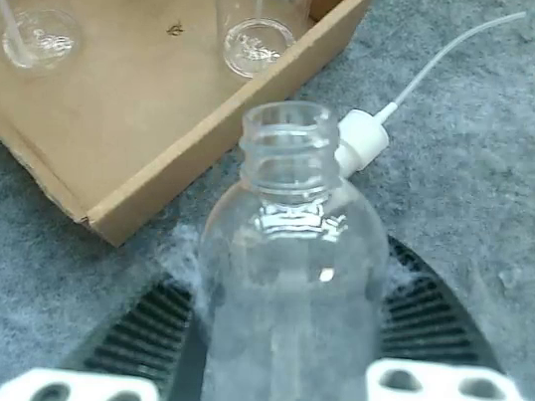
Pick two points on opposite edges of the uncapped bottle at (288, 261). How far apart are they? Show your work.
Real span ≈ 4.3 cm
Edges: (198, 261), (388, 261)
Span in pixels = 388 - 198 = 190 px
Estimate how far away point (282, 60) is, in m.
0.179
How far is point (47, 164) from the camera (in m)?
0.203
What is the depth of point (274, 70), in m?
0.177
